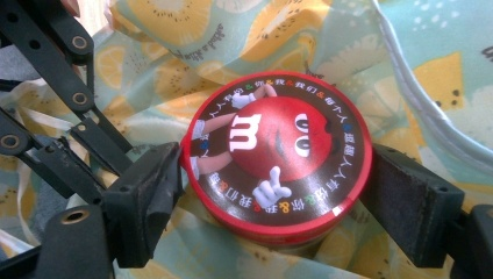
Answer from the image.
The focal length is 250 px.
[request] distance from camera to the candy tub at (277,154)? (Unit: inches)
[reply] 2.9 inches
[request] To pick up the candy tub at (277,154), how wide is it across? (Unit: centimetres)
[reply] 5.5 centimetres
